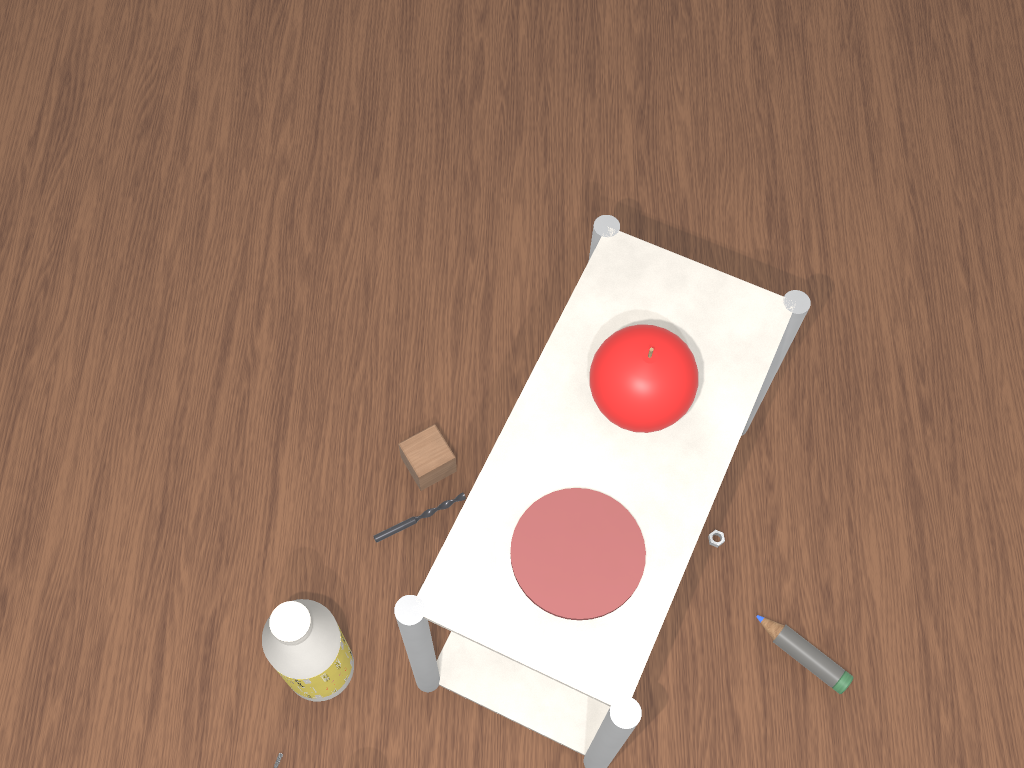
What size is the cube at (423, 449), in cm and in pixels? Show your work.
Physical size ≈ 4.7 cm
Endpoints: (415, 434), (440, 479)
Size in pixels = √((440 − 415)² + (479 − 434)²) = 51 px
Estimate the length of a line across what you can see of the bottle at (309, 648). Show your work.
Physical size ≈ 5.5 cm
Endpoints: (275, 667), (341, 632)
Size in pixels = √((341 − 275)² + (667 − 632)²) = 75 px
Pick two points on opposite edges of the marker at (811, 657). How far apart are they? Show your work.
Physical size ≈ 9.3 cm
Endpoints: (757, 615), (847, 686)
Size in pixels = √((847 − 757)² + (686 − 615)²) = 115 px
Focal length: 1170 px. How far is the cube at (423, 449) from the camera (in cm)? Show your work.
Distance = focal length × physical size ÷ size in pixels = 1170 × 4.7 ÷ 51 = 107.8 cm
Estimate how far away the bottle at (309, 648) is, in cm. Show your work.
Distance = focal length × physical size ÷ size in pixels = 1170 × 5.5 ÷ 75 = 85.8 cm
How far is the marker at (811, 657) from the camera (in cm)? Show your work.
Distance = focal length × physical size ÷ size in pixels = 1170 × 9.3 ÷ 115 = 94.6 cm
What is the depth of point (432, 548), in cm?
104.6
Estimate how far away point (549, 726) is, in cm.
97.7
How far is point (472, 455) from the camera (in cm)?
108.4
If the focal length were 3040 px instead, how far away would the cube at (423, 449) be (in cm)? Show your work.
Distance = focal length × physical size ÷ size in pixels = 3040 × 4.7 ÷ 51 = 280.2 cm
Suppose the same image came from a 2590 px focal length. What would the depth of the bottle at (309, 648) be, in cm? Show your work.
Distance = focal length × physical size ÷ size in pixels = 2590 × 5.5 ÷ 75 = 189.9 cm
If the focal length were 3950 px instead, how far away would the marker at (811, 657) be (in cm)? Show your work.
Distance = focal length × physical size ÷ size in pixels = 3950 × 9.3 ÷ 115 = 319.4 cm
